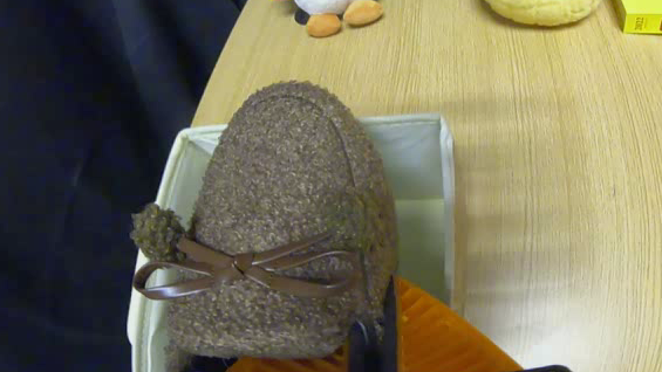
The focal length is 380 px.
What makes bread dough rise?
Gas from yeast
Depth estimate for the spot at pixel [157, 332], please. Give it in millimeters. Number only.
234
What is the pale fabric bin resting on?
The pale fabric bin is resting on a light wood table.
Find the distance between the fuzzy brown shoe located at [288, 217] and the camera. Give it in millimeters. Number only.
128
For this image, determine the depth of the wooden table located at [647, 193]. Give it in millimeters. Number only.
285
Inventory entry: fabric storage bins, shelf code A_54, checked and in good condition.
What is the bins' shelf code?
The shelf code for the bins is A_54.
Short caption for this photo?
Fuzzy brown slipper over a bin
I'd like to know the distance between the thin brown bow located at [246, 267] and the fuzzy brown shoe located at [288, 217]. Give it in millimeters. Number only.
24
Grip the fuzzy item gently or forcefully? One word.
Gently
